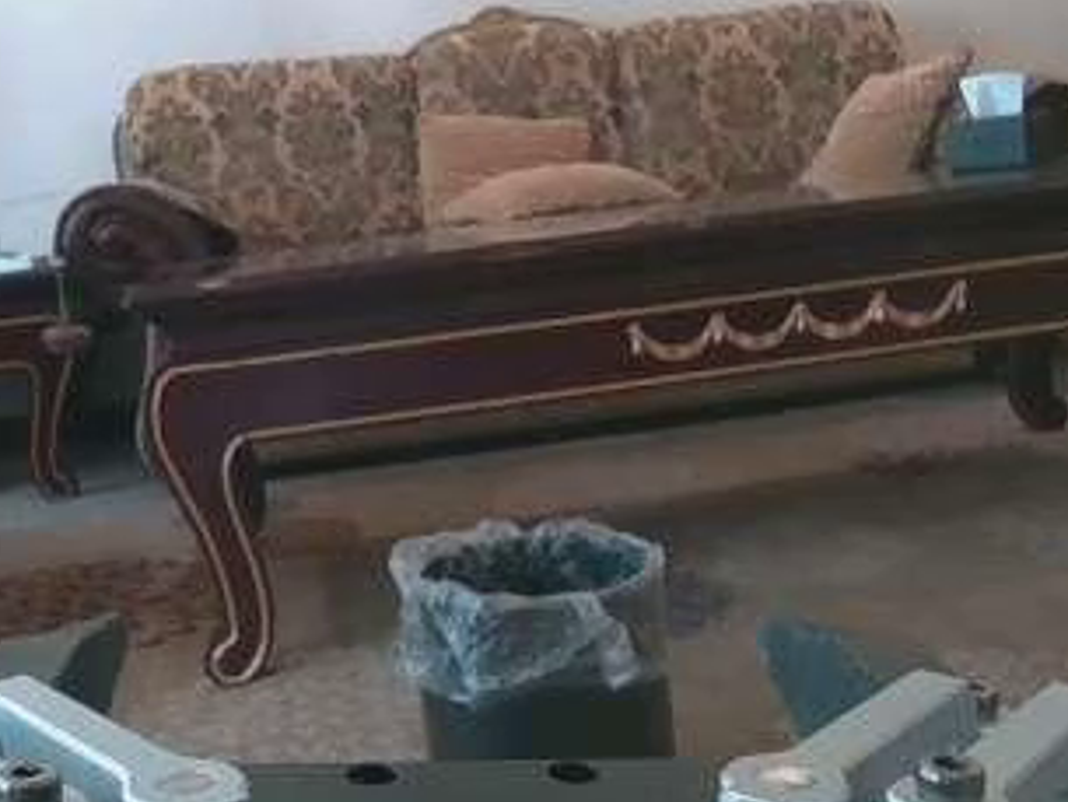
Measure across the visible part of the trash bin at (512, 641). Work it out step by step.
Actual size: about 21.7 cm
Edge pixels: (397, 647), (663, 634)
Apparent size = sqrt((663 - 397)^2 + (647 - 634)^2) = 266 px
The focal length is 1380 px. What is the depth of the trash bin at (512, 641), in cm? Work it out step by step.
Depth = focal length * actual size / apparent size = 1380 * 21.7 / 266 = 112.6 cm
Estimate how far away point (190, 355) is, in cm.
171.0
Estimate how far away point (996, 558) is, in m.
1.88
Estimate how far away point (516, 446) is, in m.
3.04
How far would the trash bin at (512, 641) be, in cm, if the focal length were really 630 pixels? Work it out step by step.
Depth = focal length * actual size / apparent size = 630 * 21.7 / 266 = 51.4 cm
